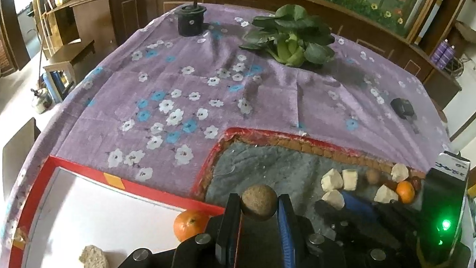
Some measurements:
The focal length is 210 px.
Find the distance between the purple flowered cloth at (144, 118) and the camera. Use cm. Return JSON. -> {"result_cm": 24.8}
narrower than 4 centimeters, the round brown fruit at (259, 199)? Return JSON. -> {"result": true}
Could you estimate how far the green plant at (294, 37) is from the camera in cm? Return JSON. -> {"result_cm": 32.2}
